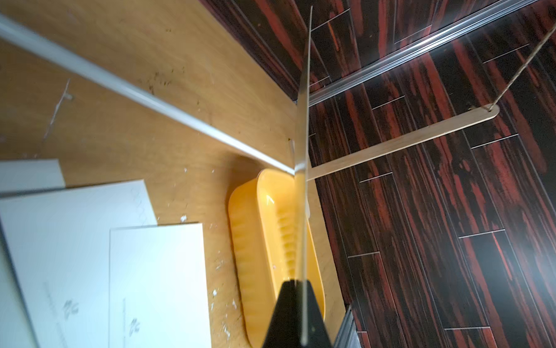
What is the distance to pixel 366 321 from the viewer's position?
66.2 centimetres

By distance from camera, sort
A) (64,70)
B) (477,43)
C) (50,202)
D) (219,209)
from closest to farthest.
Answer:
(50,202) → (64,70) → (219,209) → (477,43)

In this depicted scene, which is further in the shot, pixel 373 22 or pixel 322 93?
pixel 322 93

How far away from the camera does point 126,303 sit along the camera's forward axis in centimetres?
18.0

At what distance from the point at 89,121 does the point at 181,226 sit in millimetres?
123

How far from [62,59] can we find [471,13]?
90.9cm

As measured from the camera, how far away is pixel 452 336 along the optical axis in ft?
1.827

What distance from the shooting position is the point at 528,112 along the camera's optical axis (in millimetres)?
518

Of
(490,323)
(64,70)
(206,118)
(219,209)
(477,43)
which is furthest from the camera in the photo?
(477,43)

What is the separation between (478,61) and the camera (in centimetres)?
58.1

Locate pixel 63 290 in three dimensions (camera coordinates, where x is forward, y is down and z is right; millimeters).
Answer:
(152, 74, -144)

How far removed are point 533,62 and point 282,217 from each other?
2.595 feet

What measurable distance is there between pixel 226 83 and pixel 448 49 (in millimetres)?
704

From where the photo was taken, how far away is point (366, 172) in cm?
70.0

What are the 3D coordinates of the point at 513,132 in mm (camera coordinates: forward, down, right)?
(529, -107, 650)

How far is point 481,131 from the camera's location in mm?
563

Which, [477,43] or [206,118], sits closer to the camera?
[206,118]

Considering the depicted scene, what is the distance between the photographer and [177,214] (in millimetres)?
241

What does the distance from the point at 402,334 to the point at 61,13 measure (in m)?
0.922

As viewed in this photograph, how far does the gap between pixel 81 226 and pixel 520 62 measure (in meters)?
0.966

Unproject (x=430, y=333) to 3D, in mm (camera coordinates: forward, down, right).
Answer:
(581, 436, 446)

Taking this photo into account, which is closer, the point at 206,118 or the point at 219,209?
the point at 219,209

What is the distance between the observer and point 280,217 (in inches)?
16.33
